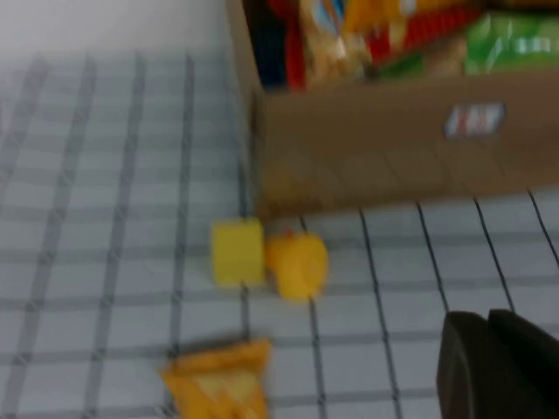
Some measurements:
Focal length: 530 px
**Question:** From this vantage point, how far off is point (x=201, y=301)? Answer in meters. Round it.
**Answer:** 0.38

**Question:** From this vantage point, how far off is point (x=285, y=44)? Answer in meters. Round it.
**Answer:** 0.40

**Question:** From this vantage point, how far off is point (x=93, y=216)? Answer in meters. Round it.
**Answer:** 0.42

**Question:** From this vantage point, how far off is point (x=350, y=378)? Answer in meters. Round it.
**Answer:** 0.35

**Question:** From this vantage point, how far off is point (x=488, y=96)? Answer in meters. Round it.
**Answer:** 0.33

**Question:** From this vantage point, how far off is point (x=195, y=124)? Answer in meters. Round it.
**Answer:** 0.49

